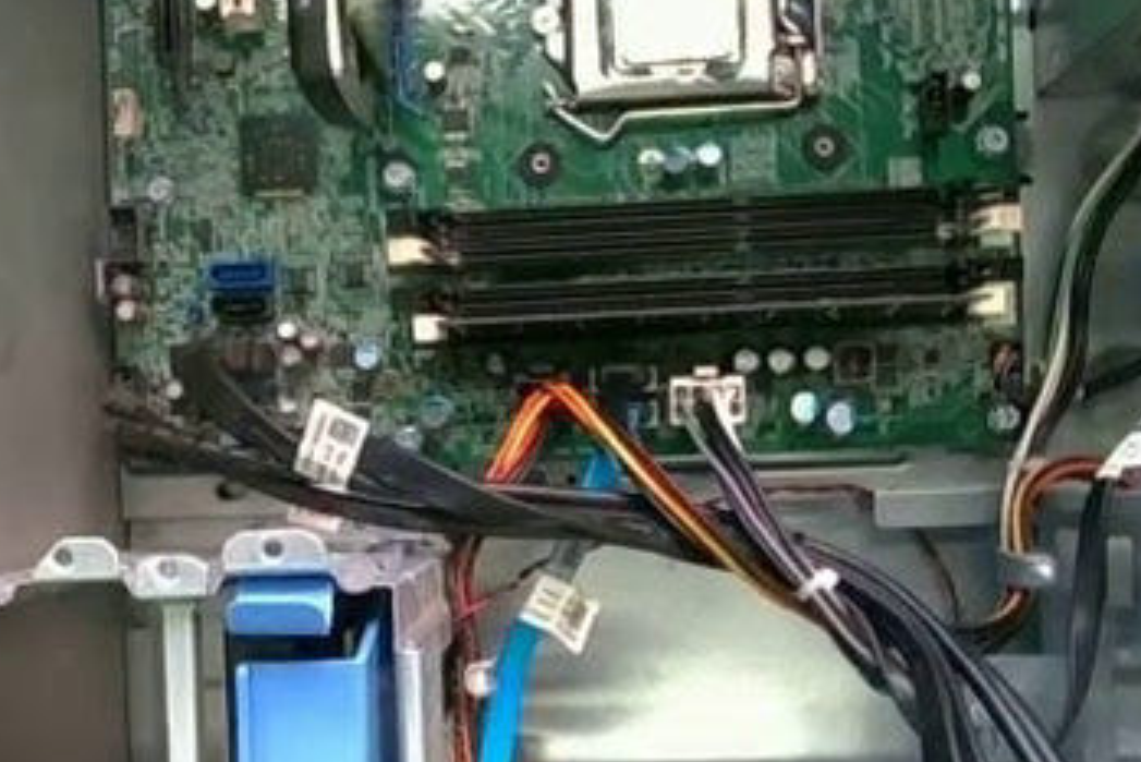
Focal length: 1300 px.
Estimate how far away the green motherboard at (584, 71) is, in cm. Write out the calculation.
Physical span: about 24.3 cm
Opposite edges: (109, 71), (1011, 71)
Span in pixels = 1011 - 109 = 902 px
Distance = focal length * physical span / span in pixels = 1300 * 24.3 / 902 = 35.0 cm
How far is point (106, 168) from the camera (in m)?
0.360
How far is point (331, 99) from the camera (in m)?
0.301
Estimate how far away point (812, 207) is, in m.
0.335
